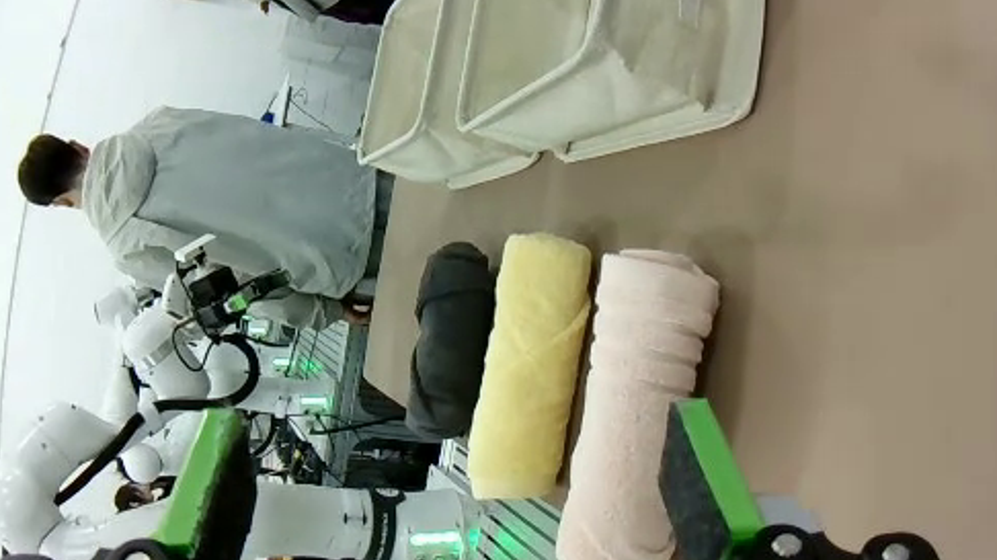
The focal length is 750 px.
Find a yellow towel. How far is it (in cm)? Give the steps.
Pixel: (536, 345)
Opposite edges: (507, 496), (554, 236)
Apparent size = sqrt((554 - 507)**2 + (496 - 236)**2) = 264 px
True size ~ 21.8 cm
Depth = focal length * true size / apparent size = 750 * 21.8 / 264 = 61.9 cm
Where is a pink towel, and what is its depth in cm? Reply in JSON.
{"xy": [659, 300], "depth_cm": 44.8}
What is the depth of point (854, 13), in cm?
39.9
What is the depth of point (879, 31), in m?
0.38
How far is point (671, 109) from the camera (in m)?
0.49
